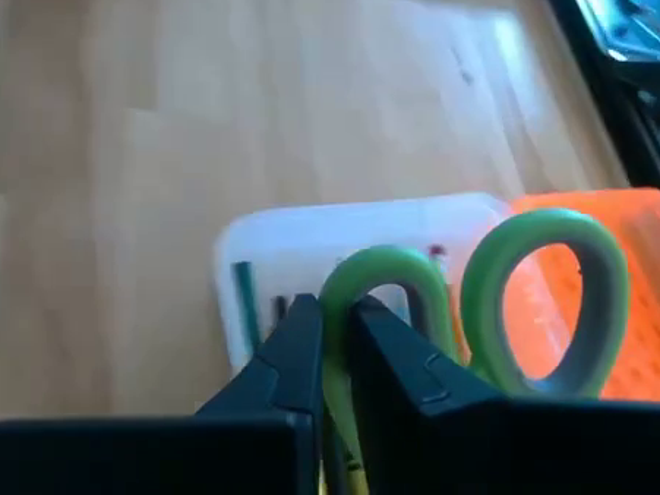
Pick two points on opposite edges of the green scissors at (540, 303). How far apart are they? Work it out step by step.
True size: about 3.9 cm
Opposite edges: (460, 303), (627, 303)
Size in pixels = 627 - 460 = 167 px
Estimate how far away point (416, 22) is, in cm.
30.4
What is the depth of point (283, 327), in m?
0.087
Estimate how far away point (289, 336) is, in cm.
8.1
